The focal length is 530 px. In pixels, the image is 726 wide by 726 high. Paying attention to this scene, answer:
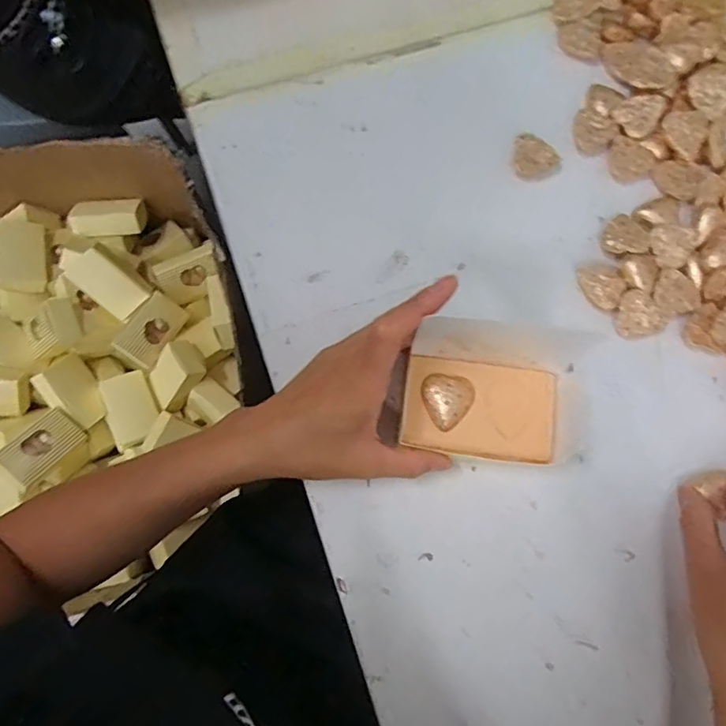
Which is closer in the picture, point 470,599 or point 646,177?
point 470,599

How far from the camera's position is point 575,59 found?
421 mm

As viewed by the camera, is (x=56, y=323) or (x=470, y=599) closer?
(x=470, y=599)

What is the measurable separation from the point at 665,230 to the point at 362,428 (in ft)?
0.87

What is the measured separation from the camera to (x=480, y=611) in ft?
1.09

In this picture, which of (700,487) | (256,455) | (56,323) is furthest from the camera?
(56,323)

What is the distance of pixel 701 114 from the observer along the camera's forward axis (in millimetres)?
387

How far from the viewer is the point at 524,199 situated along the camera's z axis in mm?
403

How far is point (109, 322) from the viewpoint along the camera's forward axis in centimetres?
80.0

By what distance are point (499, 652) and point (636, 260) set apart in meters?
0.28

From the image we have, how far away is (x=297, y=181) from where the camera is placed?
0.40 m

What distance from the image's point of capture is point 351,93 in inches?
16.27

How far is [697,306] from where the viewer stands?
37.4 cm

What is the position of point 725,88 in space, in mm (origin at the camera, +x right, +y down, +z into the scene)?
(271, -205, 397)

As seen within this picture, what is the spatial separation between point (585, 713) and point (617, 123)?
40.6 cm

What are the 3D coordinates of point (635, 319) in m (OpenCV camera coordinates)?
(0.188, -0.030, 0.367)

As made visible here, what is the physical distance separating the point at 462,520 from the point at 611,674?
0.421 ft

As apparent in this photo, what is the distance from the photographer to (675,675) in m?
0.33

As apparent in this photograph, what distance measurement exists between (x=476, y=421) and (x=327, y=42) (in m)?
0.32

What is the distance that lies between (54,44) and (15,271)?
34.6 centimetres

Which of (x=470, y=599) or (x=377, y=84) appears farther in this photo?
(x=377, y=84)

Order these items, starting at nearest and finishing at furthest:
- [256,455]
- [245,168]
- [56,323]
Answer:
[256,455]
[245,168]
[56,323]

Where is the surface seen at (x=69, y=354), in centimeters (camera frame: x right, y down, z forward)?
(-43.2, -1.2, 78.1)
